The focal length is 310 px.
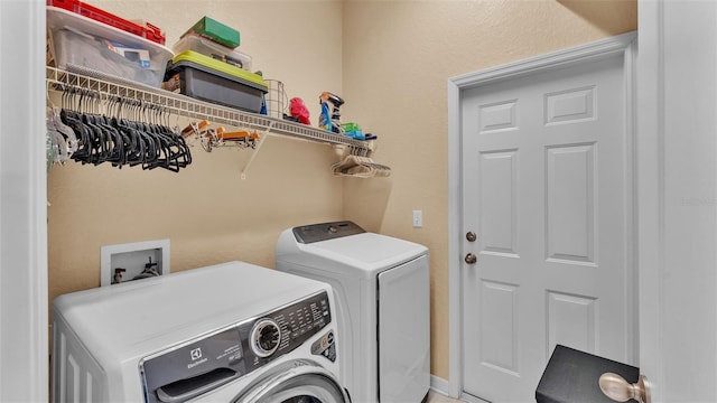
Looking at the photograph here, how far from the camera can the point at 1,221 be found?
0.38m

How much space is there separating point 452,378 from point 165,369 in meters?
1.85

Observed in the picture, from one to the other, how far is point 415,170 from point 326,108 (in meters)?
0.74

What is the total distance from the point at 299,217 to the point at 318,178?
13.6 inches

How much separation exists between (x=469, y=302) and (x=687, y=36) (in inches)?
75.7

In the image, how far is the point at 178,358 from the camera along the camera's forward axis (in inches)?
30.0

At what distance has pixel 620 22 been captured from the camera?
154cm

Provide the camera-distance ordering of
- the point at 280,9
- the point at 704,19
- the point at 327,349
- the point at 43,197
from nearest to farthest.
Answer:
1. the point at 704,19
2. the point at 43,197
3. the point at 327,349
4. the point at 280,9

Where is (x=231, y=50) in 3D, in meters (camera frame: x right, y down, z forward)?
(-0.57, -0.67, 1.39)

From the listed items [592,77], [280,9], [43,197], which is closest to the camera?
[43,197]

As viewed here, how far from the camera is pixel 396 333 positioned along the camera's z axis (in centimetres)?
163

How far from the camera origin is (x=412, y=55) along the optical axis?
221 centimetres

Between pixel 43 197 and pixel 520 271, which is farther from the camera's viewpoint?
pixel 520 271

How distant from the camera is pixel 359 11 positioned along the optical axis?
8.09 ft

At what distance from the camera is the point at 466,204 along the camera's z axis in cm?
206

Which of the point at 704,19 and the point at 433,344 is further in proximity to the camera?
the point at 433,344

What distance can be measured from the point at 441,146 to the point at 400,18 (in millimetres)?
1003

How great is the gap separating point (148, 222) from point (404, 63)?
1.87 metres

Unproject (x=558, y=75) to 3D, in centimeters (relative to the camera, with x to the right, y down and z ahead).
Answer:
(113, -71, 176)

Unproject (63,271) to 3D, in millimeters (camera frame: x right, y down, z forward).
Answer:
(-1137, 270, 1205)

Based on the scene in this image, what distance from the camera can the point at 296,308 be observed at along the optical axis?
1.07m

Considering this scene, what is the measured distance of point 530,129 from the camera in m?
1.84

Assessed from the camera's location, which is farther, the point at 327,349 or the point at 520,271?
the point at 520,271
